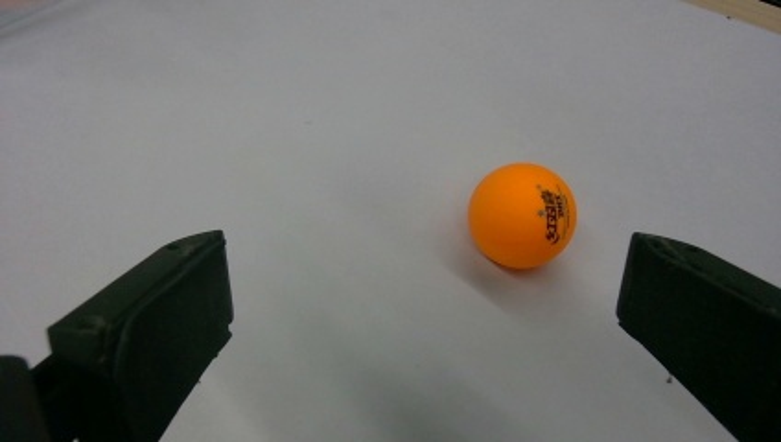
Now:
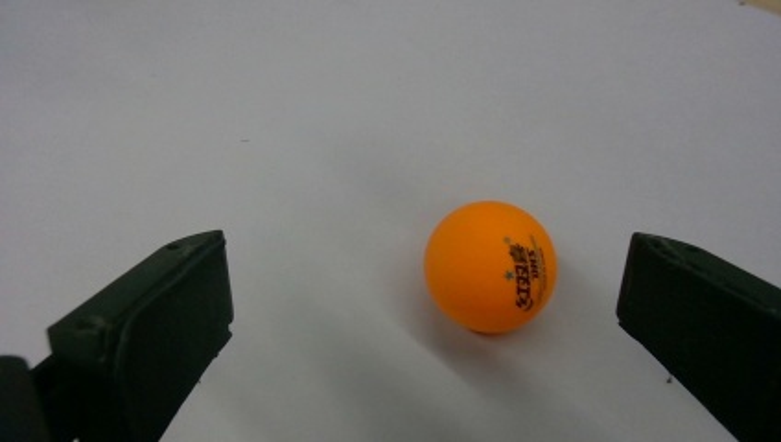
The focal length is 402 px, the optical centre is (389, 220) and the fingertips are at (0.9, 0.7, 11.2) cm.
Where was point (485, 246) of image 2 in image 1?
[519, 193]
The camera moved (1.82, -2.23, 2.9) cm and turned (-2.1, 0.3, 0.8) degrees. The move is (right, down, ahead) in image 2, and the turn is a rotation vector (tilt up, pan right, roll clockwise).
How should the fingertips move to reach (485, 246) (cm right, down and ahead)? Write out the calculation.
Match in image 1: (519, 193)
Lens distortion: small
Corrected for the turn = (519, 193) rotated by (2.1, -0.3, -0.8) degrees = (517, 176)
Parallax in y = 176 − 246 = -70 px
Pixels from centre = 176 − 220 = -44 px
Depth = (focal length × move down − pixels from centre × move ahead) ÷ parallax = (402 × (-2.23) − (-44) × 2.9) ÷ (-70) = (-896.46 − (-127.6)) ÷ (-70) = -768.86 ÷ (-70) = 11.0 cm
Right of the camera = (x − centre x) × depth ÷ focal length = (485 − 389) × 11.0 ÷ 402 = 2.6 cm
Down from the camera = (y − centre y) × depth ÷ focal length = (246 − 220) × 11.0 ÷ 402 = 0.7 cm
Offset = (right, down, depth) − fingertips = (2.6, 0.7, 11.0) − (0.9, 0.7, 11.2) = (1.7, 0.0, -0.2) cm
Would the fingertips close on that exact spot? yes
